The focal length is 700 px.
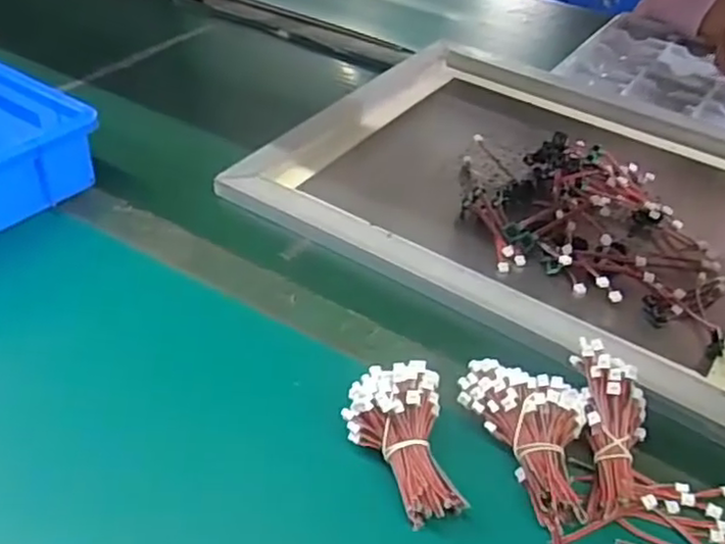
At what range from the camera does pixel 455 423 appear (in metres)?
0.457

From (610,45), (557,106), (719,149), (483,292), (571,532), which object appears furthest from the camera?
(610,45)

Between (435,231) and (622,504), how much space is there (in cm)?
32.0

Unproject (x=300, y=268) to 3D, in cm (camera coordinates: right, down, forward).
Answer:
(-5.4, -0.3, 62.0)

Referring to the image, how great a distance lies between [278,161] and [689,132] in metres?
0.462

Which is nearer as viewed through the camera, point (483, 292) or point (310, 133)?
point (483, 292)

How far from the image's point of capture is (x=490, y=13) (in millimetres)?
1143

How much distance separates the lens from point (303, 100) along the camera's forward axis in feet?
3.138

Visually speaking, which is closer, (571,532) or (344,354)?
(571,532)

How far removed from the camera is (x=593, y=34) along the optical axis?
100.0 cm

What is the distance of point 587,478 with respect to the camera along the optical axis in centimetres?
44.6

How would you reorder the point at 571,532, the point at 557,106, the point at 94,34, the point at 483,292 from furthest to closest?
the point at 94,34, the point at 557,106, the point at 483,292, the point at 571,532

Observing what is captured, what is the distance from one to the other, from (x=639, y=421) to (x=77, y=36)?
99.0 centimetres

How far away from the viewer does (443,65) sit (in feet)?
2.944

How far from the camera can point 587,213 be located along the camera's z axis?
0.660 m

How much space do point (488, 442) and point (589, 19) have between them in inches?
31.80

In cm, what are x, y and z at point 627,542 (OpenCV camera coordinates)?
(16.0, 16.3, 41.2)

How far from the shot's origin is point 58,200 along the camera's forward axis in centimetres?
65.5

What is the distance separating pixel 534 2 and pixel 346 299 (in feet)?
2.377

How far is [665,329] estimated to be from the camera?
57.0 centimetres

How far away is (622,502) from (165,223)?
0.450 m

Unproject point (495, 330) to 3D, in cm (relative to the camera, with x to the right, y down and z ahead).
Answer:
(10.4, 4.5, 53.9)

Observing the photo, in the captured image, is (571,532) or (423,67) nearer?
(571,532)
